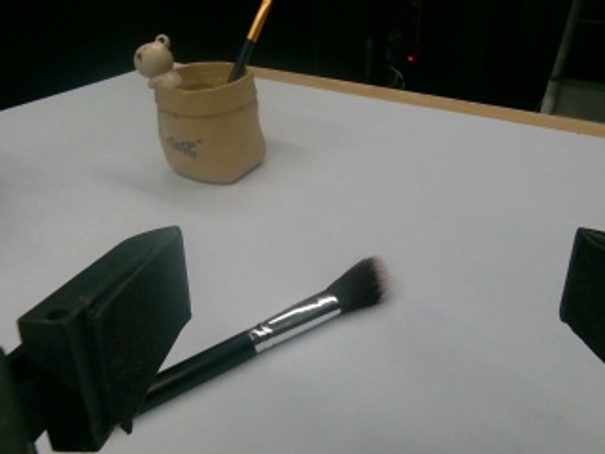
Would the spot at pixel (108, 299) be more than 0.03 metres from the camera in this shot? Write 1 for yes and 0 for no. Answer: 1
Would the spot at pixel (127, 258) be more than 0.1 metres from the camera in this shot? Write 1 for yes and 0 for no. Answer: 0
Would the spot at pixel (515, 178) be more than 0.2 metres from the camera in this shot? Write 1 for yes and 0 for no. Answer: 1
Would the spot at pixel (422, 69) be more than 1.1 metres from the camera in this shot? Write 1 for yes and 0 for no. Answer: 1
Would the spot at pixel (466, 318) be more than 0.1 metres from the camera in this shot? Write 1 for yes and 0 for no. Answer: 1
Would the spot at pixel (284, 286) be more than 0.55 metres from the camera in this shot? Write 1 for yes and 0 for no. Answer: 0
